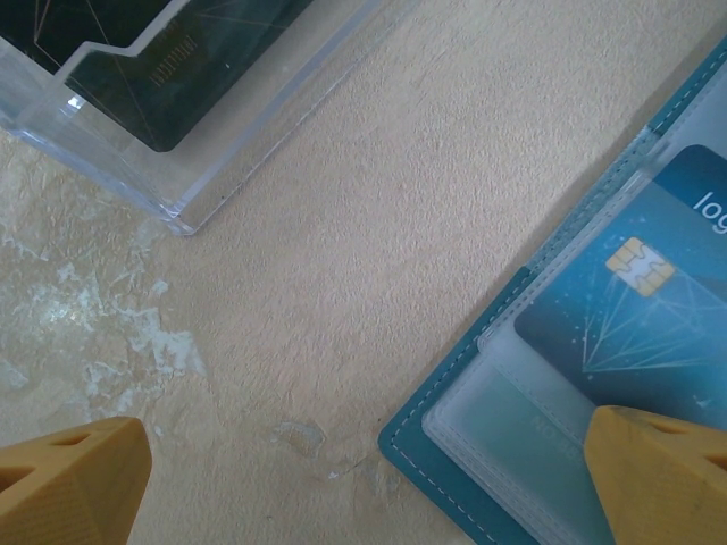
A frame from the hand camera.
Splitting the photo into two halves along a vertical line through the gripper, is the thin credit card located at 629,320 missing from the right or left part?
left
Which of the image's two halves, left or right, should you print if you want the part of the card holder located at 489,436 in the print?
right
